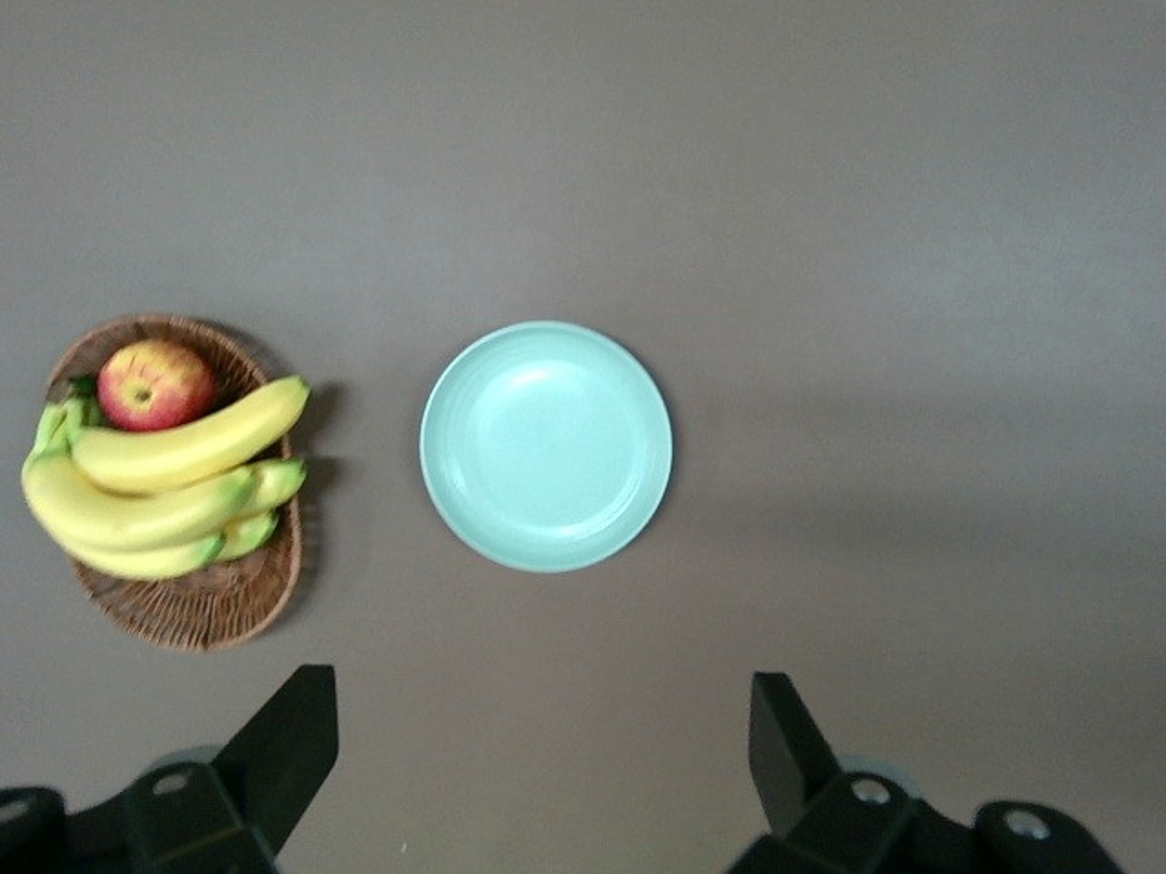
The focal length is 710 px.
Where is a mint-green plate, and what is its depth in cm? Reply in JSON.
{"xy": [543, 426], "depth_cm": 57.5}
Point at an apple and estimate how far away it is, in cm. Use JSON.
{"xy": [155, 383], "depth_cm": 51.3}
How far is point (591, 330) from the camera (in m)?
0.563
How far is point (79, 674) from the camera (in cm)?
63.7
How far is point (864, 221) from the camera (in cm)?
53.9
